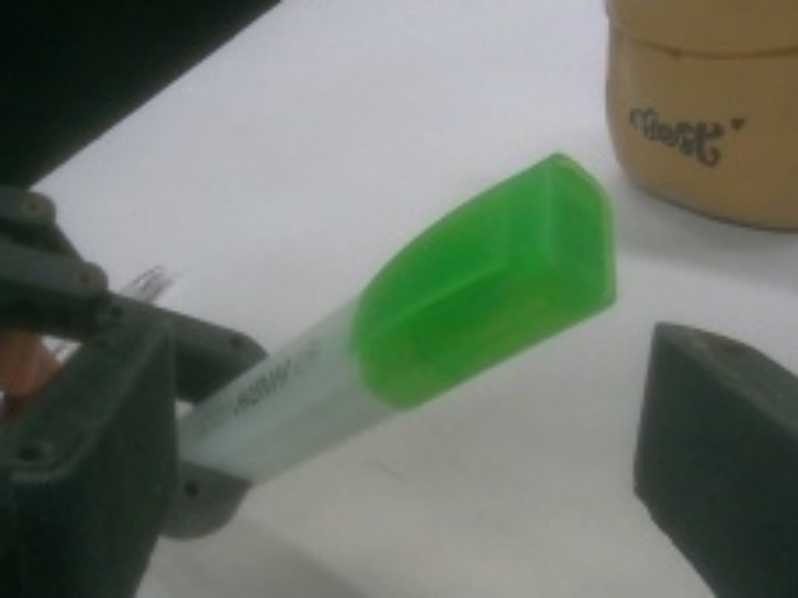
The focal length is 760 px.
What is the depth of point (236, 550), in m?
0.211
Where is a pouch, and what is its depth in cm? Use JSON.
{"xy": [768, 75], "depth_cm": 18.6}
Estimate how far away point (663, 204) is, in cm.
24.6
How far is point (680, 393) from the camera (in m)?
0.092
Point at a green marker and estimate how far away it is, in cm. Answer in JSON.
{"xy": [502, 274], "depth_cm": 9.9}
